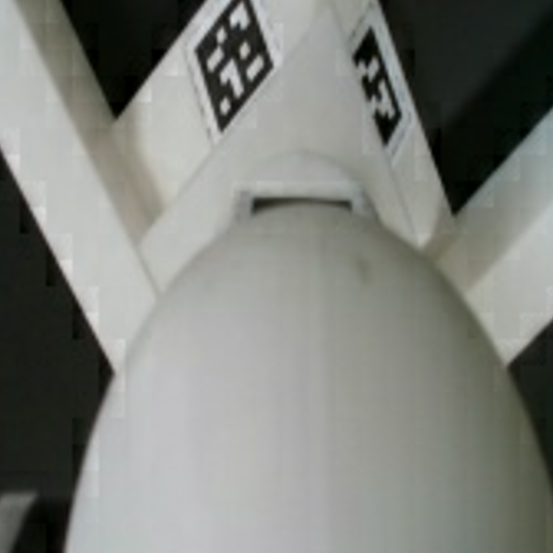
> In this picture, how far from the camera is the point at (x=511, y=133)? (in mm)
Its depth is about 186mm.
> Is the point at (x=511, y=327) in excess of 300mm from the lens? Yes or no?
No
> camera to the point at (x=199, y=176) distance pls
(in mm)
Roughly 125mm.
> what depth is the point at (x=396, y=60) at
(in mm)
It's roughly 172mm from the lens.
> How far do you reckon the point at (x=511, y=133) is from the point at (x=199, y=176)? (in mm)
About 120mm.
